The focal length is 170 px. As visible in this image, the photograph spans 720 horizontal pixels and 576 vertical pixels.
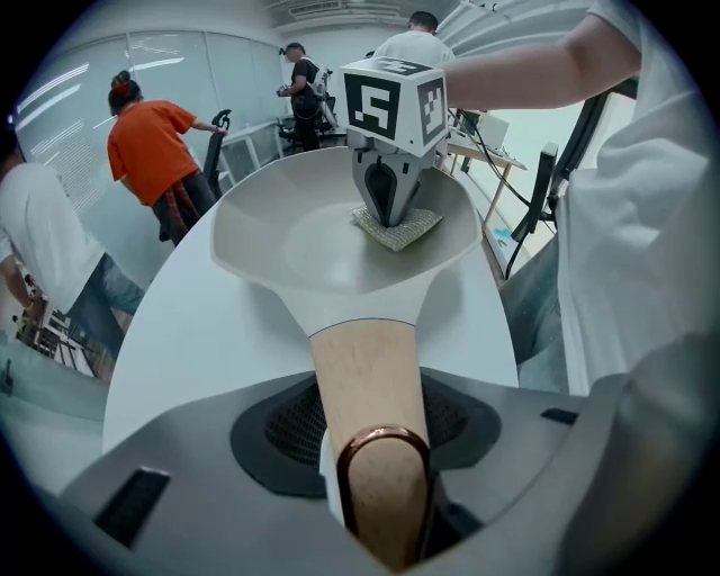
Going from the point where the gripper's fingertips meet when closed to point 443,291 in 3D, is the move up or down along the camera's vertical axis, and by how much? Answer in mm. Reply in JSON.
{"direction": "up", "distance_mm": 44}

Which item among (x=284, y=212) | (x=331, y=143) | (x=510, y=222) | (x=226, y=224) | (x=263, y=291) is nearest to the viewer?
(x=226, y=224)

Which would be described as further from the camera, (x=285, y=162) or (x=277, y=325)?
(x=285, y=162)

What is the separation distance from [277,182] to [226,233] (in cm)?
14.1

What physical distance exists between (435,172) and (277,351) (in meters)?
0.315

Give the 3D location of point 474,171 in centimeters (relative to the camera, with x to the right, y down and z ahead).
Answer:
(172.8, -174.3, 204.3)

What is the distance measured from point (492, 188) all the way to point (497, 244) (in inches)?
42.44

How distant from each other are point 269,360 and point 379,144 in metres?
0.263

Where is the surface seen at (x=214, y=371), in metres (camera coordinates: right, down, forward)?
(-0.169, 0.101, 0.146)

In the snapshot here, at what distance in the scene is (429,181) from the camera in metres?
0.229

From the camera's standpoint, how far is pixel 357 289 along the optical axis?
0.668 feet

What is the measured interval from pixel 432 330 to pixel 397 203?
0.165 metres

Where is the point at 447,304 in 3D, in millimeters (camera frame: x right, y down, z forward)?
(105, 24, 194)

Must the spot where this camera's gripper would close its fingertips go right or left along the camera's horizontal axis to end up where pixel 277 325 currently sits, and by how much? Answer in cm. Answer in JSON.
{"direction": "left", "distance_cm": 10.4}

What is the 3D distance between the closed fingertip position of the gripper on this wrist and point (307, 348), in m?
0.087

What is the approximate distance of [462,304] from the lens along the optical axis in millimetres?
194

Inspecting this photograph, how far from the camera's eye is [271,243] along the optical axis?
22.5 centimetres

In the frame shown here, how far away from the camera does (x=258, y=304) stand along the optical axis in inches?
7.58

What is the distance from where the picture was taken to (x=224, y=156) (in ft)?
5.100

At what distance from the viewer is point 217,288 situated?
0.204 metres

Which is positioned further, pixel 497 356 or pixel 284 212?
pixel 284 212

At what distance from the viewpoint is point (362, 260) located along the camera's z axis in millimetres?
229

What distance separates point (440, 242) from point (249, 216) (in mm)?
263

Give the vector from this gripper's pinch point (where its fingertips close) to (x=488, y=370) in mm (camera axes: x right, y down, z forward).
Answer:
(132, 42, 40)

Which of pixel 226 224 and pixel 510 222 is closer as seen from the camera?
pixel 226 224

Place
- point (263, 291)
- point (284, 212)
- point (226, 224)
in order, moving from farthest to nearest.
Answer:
point (284, 212) → point (263, 291) → point (226, 224)

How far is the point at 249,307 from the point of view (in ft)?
0.623
